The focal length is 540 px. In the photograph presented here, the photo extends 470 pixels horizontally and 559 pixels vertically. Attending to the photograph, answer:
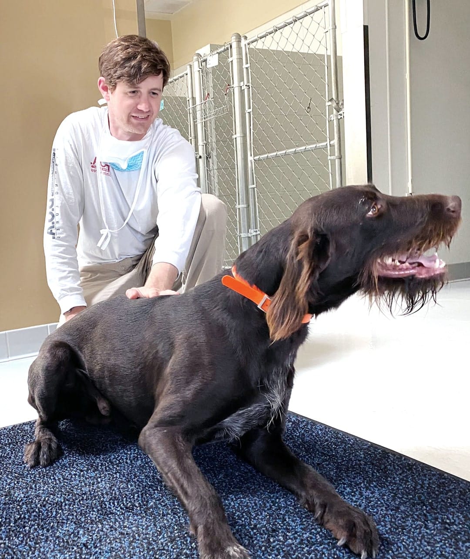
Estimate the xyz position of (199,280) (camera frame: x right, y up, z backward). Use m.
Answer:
(-0.17, -0.01, -2.66)

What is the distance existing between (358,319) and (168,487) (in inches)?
107

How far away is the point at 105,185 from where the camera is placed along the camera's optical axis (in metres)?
2.60

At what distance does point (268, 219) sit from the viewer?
4.91 metres

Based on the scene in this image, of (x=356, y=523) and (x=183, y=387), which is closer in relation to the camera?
(x=356, y=523)

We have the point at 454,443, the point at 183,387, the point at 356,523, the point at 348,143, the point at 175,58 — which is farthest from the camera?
the point at 175,58

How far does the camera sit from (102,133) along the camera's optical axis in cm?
259

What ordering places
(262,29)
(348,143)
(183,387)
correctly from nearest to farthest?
(183,387)
(348,143)
(262,29)

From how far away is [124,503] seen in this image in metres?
1.42

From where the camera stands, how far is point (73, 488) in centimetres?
151

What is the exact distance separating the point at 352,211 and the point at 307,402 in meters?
1.07

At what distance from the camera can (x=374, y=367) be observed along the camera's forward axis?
102 inches

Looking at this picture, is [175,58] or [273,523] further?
[175,58]

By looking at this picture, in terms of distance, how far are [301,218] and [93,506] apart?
920 mm

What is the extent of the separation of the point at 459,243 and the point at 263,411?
15.0 feet

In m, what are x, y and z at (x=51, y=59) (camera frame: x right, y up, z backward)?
(-1.14, 1.37, -3.37)

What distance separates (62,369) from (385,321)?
8.25ft

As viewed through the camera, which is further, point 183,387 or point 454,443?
point 454,443

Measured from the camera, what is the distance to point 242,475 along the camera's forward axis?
1.57m

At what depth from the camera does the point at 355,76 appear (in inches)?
177

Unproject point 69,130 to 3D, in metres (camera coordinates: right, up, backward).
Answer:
(-0.79, 0.71, -2.59)

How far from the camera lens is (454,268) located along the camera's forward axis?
541cm

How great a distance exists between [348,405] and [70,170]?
5.40ft
